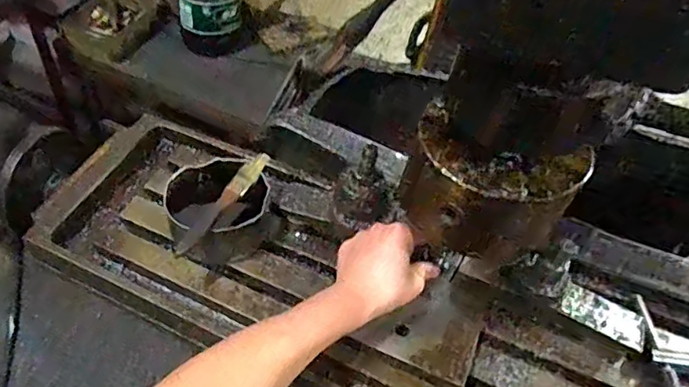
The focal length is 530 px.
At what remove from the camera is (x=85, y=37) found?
1444 millimetres

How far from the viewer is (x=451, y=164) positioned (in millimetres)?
412

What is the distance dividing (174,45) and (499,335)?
1.431 metres

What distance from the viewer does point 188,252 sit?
1.618 feet

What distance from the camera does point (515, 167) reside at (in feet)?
1.366

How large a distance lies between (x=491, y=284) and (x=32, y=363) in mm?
1289

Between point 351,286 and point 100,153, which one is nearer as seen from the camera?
point 351,286

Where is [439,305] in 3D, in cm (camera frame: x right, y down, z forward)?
(8.8, 11.1, 53.9)

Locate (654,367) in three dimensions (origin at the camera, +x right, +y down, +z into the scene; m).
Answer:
(0.274, 0.161, 0.535)

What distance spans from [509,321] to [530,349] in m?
0.031

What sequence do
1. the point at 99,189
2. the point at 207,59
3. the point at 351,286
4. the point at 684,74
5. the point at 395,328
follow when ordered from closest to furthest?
the point at 684,74 → the point at 351,286 → the point at 395,328 → the point at 99,189 → the point at 207,59

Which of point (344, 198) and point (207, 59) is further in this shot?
point (207, 59)

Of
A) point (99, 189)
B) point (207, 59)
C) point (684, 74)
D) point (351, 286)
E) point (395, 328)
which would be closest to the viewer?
point (684, 74)

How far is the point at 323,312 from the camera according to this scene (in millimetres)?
423

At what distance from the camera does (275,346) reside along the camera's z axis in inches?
14.97

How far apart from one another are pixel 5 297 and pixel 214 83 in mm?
881

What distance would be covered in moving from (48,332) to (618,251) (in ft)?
4.469

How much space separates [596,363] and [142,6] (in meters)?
1.506

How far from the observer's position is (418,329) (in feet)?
1.694

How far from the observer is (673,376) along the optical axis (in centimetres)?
52.2

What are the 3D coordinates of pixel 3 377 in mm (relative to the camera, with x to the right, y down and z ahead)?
(-916, 497, 1253)

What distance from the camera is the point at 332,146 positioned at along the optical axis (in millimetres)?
664

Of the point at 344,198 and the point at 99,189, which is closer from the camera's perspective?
the point at 344,198
